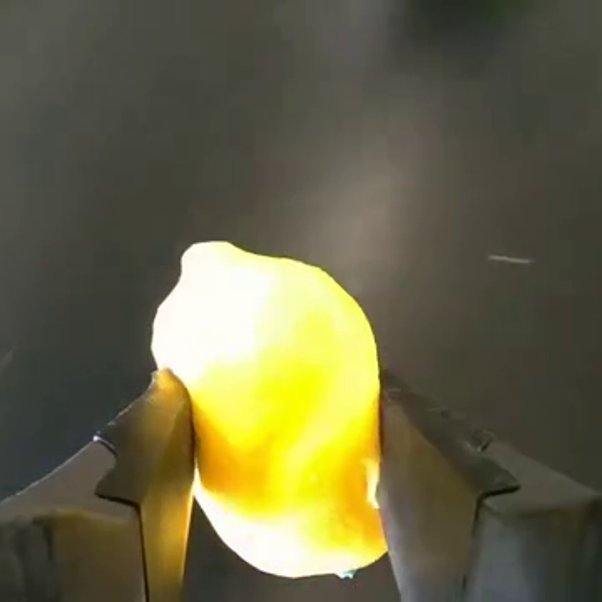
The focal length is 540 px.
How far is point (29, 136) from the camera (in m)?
0.191
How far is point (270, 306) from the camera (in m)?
0.086
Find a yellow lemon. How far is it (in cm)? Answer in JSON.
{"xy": [263, 333], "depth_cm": 8.4}
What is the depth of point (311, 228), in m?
0.184
